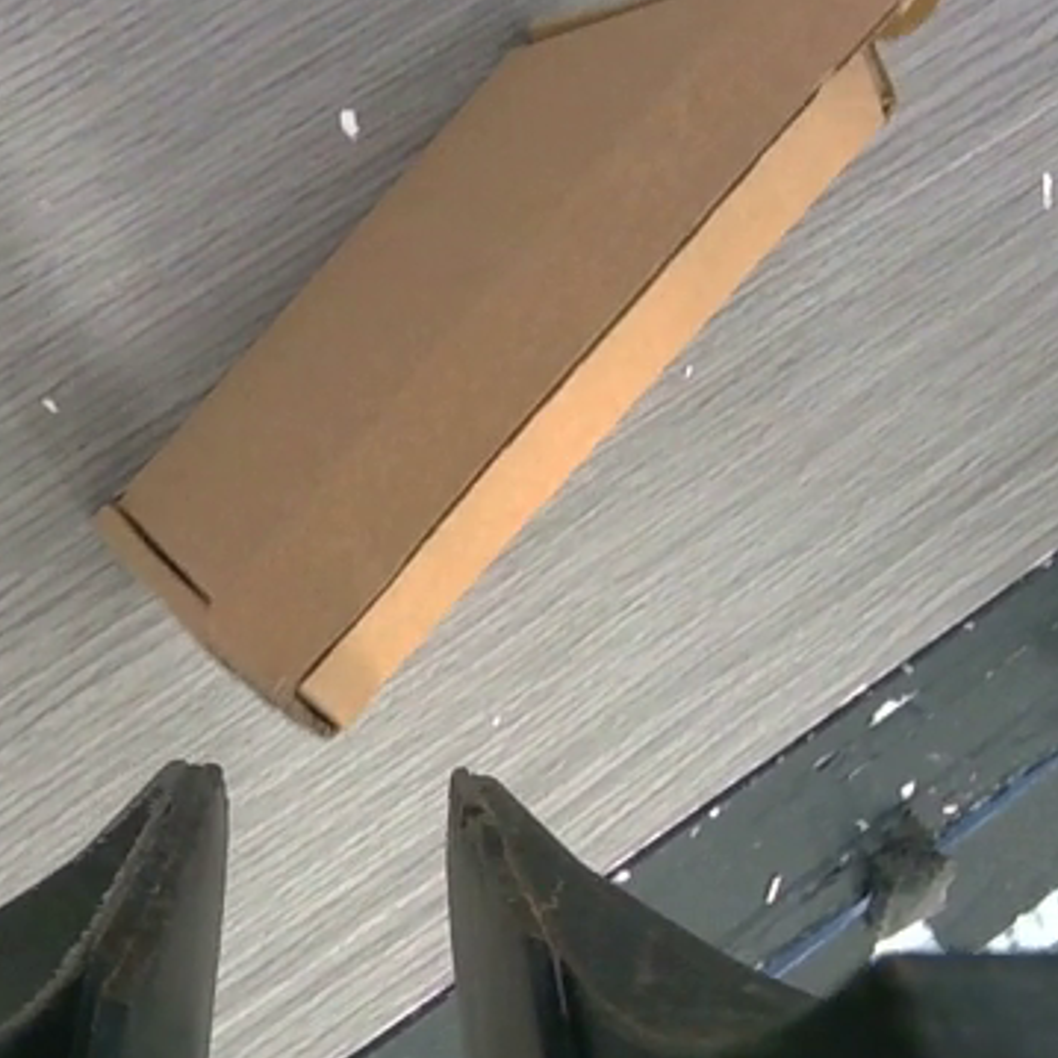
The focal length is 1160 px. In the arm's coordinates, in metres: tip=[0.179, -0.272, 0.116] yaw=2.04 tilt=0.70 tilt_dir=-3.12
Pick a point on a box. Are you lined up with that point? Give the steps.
Box: pixel (596, 204)
Spot straight below the gripper: (169, 622)
Error right in the image ~ 0.046 m
Error up in the image ~ 0.076 m
Image right, in the arm's axes = (cos(yaw), sin(yaw)) = (cos(2.04), sin(2.04)) = (-0.452, 0.892)
Image up, in the arm's axes = (-sin(yaw), cos(yaw)) = (-0.892, -0.452)
Move = error right * image right + error up * image up = 0.046 * (-0.452, 0.892) + 0.076 * (-0.892, -0.452) = (-0.089, 0.007) m
Target = tip + move = (0.179, -0.272) + (-0.089, 0.007) = (0.090, -0.265) m
Distance to move = sqrt((-0.089)**2 + 0.007**2) = 0.089 m
Lined up (within 0.02 m)? 0.089 >= 0.02, so no
